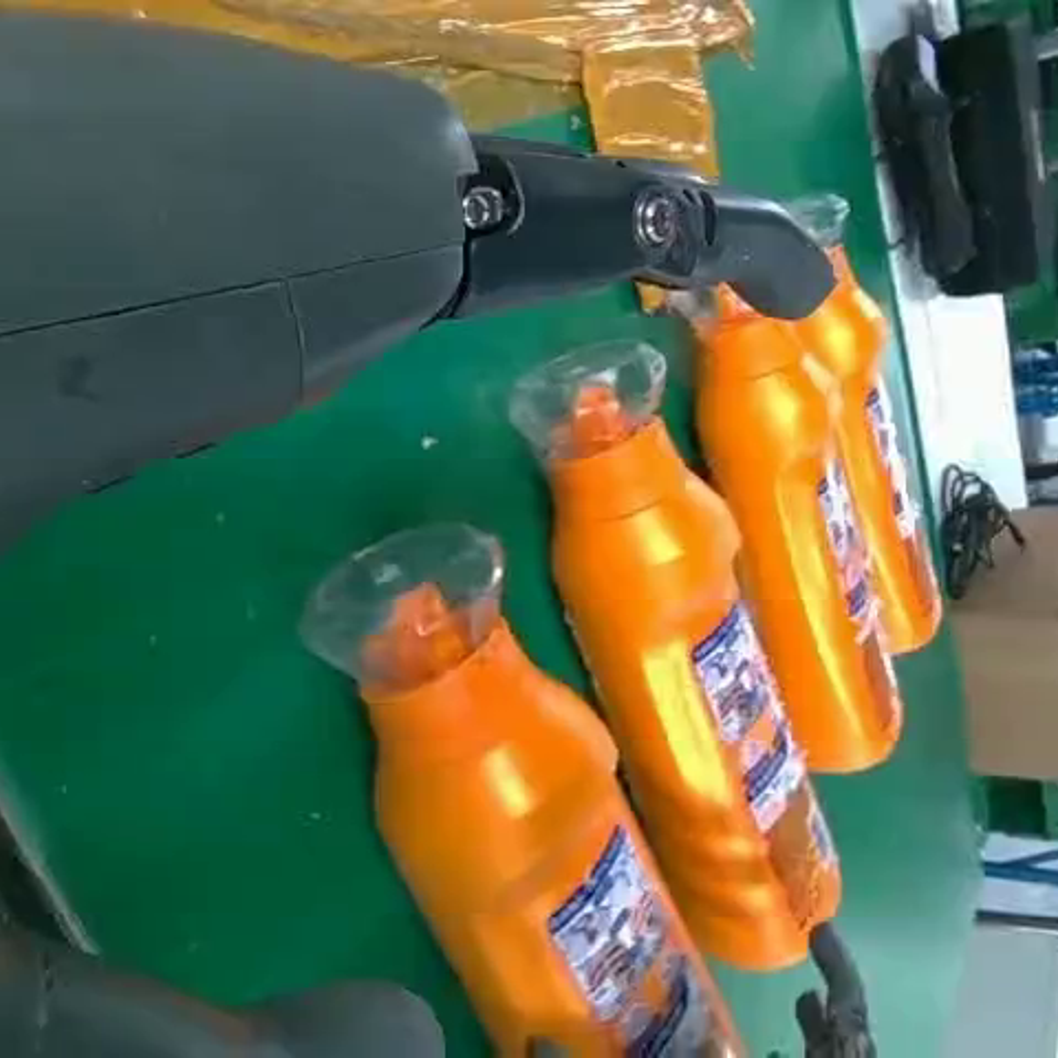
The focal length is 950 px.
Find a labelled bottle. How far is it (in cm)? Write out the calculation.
Position in the image: (503, 810)
Endpoints: (397, 867), (614, 774)
Size in pixels = √((614 - 397)² + (867 - 774)²) = 236 px
Real size ≈ 7.3 cm
Distance = focal length · real size / size in pixels = 950 · 7.3 / 236 = 29.4 cm
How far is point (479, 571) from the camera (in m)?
0.275
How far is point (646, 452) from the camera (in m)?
0.349
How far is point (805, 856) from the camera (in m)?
0.428
